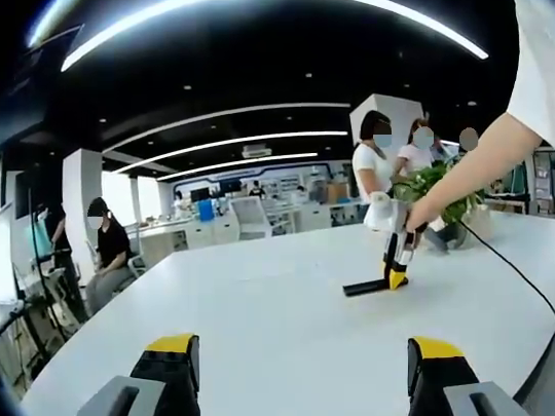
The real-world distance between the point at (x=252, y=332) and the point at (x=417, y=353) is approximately 1.1 feet.
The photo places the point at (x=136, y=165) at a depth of 14.6 feet.
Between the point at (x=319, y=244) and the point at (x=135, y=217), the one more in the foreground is the point at (x=319, y=244).
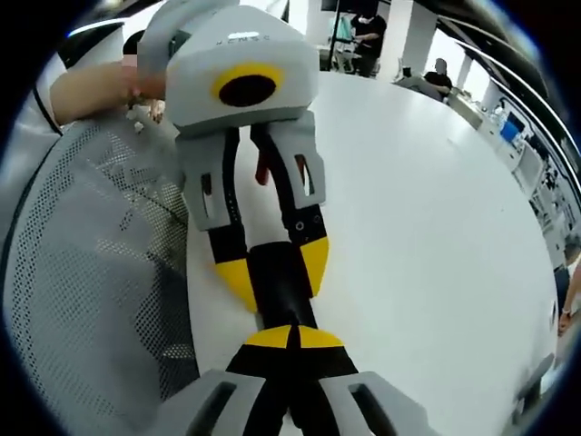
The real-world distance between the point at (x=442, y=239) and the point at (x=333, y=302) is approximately 0.5 feet.
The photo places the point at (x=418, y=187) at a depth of 0.7 feet.
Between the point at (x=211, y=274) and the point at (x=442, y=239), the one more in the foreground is the point at (x=211, y=274).
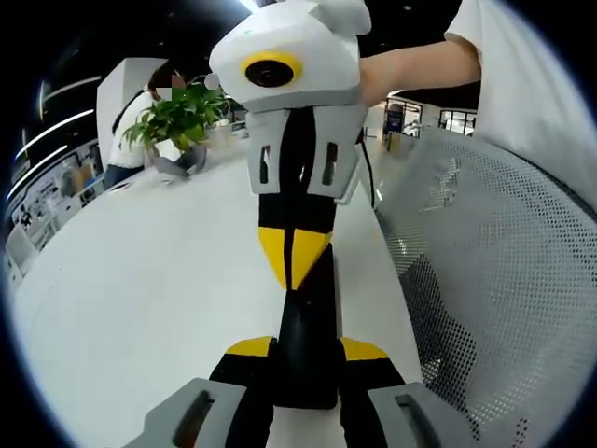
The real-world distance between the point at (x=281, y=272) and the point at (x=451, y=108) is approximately 22.6 feet.
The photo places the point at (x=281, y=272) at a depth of 0.5 feet.
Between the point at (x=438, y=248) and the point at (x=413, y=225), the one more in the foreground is the point at (x=438, y=248).
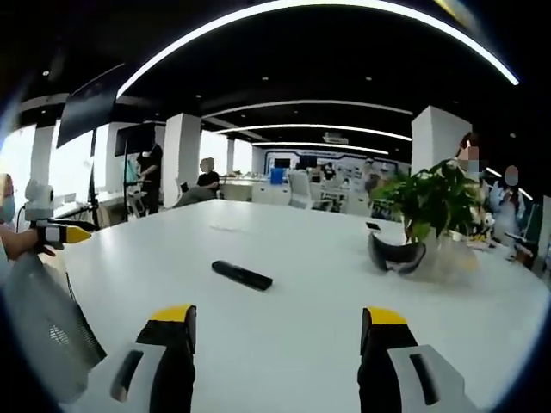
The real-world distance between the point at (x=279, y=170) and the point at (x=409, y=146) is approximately 12.8 feet.
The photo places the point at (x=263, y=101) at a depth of 10.1 feet.
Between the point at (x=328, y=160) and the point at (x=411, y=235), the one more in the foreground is the point at (x=411, y=235).
